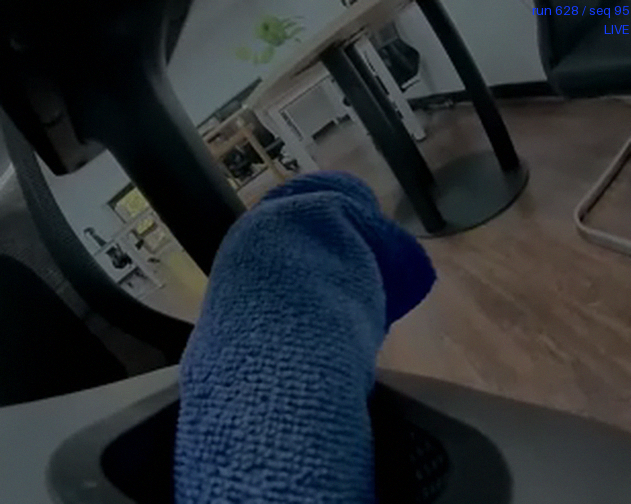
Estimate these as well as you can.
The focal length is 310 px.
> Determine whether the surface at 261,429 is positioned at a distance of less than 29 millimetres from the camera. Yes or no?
No
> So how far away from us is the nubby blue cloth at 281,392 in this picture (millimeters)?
The camera is 61 millimetres from the nubby blue cloth at 281,392.
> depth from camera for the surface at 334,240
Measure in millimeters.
87 millimetres or so.
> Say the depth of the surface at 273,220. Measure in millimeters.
Roughly 88 millimetres from the viewpoint.
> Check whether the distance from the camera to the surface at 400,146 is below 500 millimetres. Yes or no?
No
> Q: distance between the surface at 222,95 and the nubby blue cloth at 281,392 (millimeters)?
Looks like 5020 millimetres.
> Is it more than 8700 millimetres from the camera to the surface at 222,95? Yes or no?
No
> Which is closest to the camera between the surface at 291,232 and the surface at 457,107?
It looks like the surface at 291,232 is nearer.
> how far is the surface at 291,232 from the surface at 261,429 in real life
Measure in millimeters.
Close to 49 millimetres.
